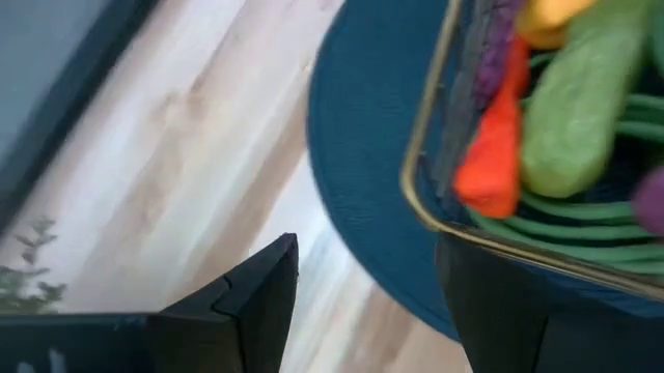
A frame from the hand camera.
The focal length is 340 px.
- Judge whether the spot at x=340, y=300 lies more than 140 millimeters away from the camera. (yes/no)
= yes
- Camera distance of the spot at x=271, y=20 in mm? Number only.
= 312
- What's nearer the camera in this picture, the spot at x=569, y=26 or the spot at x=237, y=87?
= spot at x=569, y=26
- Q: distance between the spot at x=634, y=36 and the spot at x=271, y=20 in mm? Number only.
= 268
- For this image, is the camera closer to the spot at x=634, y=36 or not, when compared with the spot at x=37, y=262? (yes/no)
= yes
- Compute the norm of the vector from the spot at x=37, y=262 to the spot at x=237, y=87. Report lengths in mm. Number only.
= 240
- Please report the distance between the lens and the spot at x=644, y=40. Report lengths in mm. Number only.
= 172
